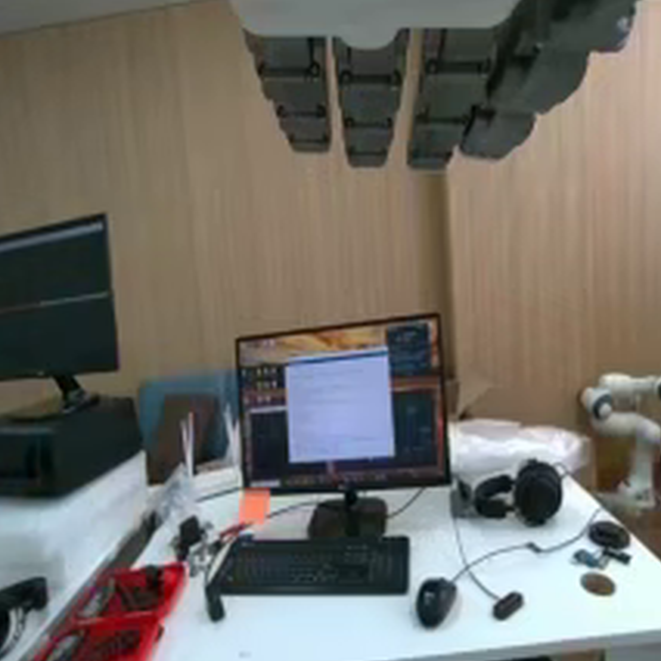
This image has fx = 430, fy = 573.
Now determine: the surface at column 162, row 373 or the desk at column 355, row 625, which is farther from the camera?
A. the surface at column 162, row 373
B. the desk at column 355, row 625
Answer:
A
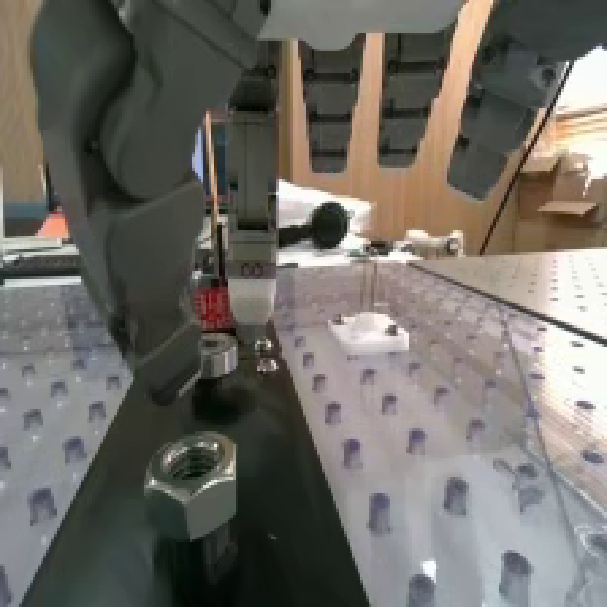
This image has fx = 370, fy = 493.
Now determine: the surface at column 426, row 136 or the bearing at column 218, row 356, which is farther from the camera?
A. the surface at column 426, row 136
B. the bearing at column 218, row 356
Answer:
A
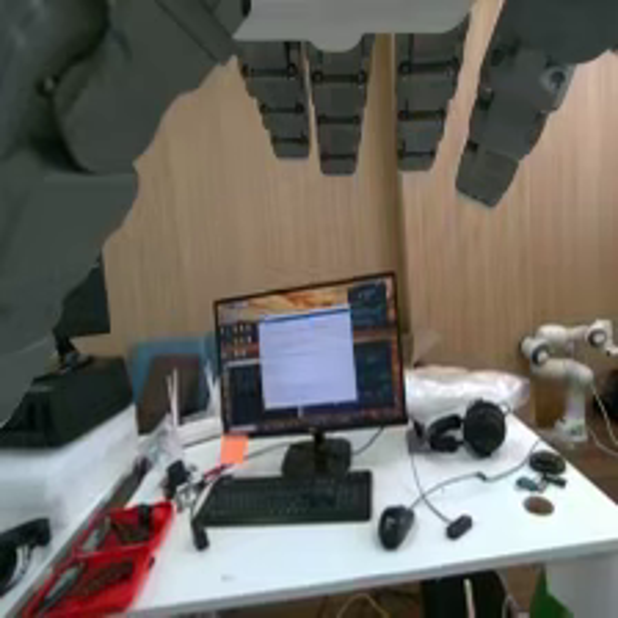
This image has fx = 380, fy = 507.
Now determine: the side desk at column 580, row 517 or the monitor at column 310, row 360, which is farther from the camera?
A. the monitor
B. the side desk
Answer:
A
